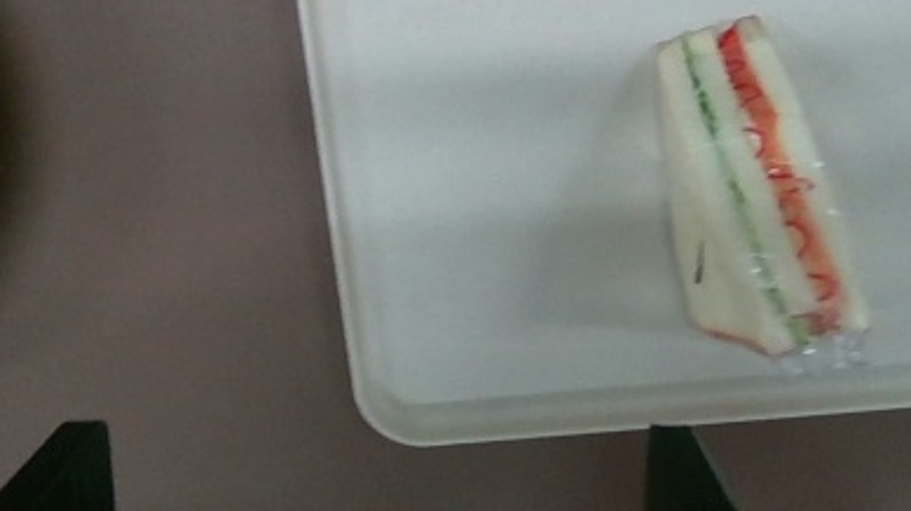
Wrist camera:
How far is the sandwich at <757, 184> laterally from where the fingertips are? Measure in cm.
It's 14 cm to the right.

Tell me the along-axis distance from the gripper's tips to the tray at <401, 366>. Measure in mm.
Approx. 284 mm.

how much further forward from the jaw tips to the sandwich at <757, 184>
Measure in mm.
Approx. 204 mm.

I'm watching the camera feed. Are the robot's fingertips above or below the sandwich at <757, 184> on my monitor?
In the photo, the robot's fingertips are below the sandwich at <757, 184>.

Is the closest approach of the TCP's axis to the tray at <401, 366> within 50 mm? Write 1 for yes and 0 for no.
0

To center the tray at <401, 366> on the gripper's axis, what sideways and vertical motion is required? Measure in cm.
It's 1 cm to the left and 11 cm down in the gripper's frame.

